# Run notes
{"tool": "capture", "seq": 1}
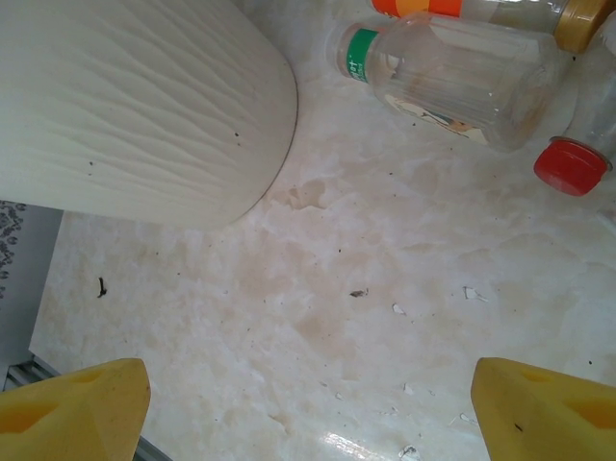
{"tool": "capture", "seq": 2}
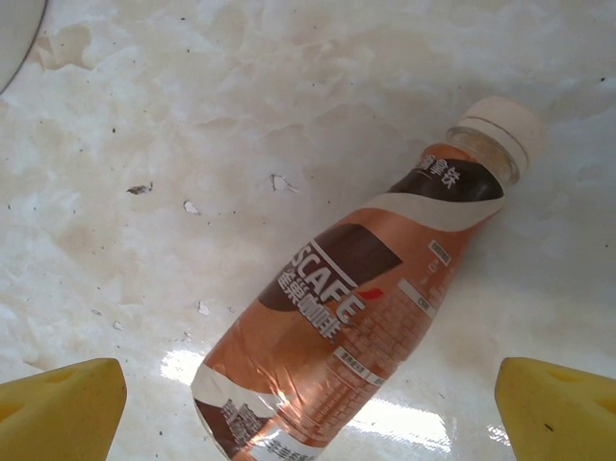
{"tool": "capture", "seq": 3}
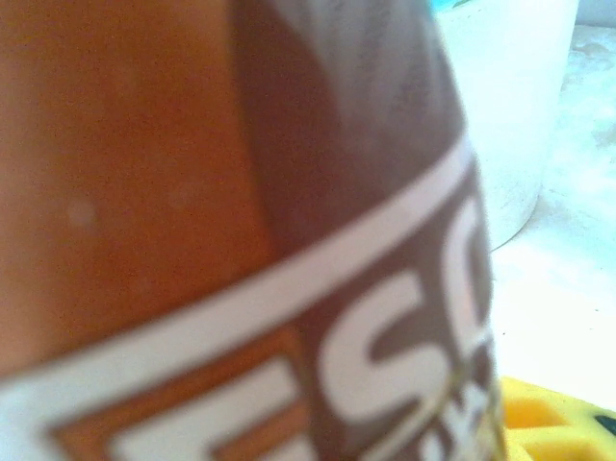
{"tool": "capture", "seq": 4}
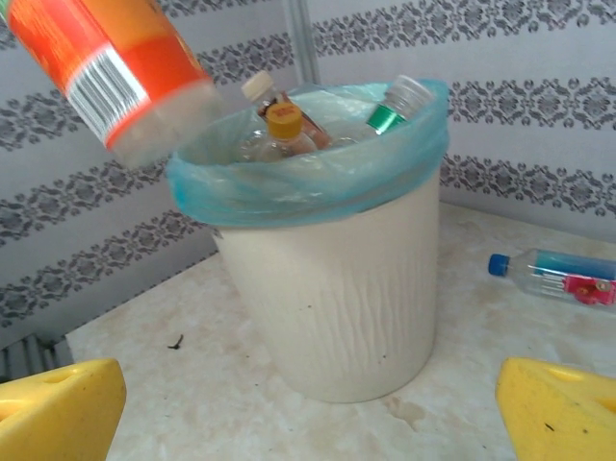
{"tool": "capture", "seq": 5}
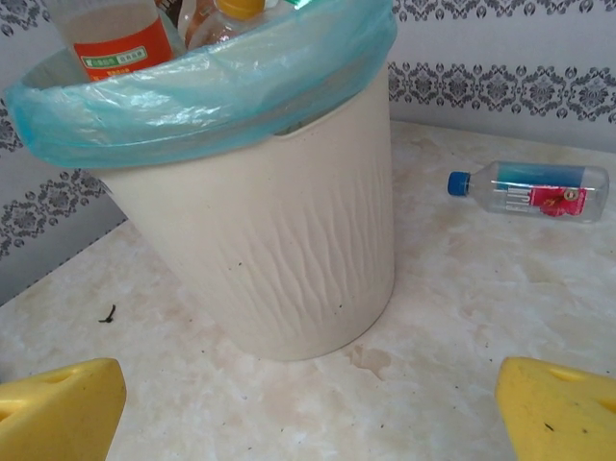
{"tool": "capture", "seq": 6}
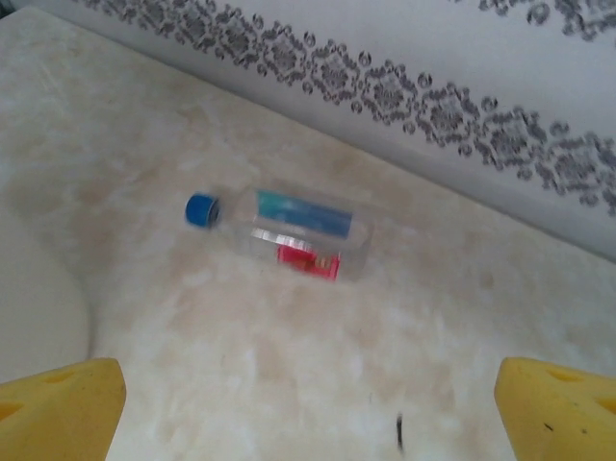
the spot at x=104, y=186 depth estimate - 393 millimetres.
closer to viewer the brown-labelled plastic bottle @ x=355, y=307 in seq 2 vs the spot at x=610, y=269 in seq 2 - The brown-labelled plastic bottle @ x=355, y=307 in seq 2.
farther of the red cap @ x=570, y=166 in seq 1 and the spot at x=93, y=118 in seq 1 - The spot at x=93, y=118 in seq 1.
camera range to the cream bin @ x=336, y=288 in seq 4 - 330 millimetres.
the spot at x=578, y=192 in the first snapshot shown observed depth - 194 millimetres.
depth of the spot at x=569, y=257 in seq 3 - 337 millimetres.
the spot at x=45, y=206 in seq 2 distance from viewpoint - 226 millimetres.
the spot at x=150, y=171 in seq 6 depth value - 404 millimetres.
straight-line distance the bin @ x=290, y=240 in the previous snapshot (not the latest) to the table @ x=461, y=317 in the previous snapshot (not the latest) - 212 millimetres.
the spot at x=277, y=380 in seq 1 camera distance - 320 millimetres.
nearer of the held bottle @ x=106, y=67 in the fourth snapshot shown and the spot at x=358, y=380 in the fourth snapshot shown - The held bottle @ x=106, y=67 in the fourth snapshot shown.
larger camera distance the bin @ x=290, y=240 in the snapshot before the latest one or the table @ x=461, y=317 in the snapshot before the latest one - The table.
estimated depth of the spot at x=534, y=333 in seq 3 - 307 millimetres.
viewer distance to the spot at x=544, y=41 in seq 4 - 528 millimetres.
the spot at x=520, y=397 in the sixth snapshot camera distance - 85 millimetres.
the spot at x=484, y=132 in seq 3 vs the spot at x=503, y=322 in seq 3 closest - The spot at x=484, y=132 in seq 3.
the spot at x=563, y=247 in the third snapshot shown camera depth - 345 millimetres.
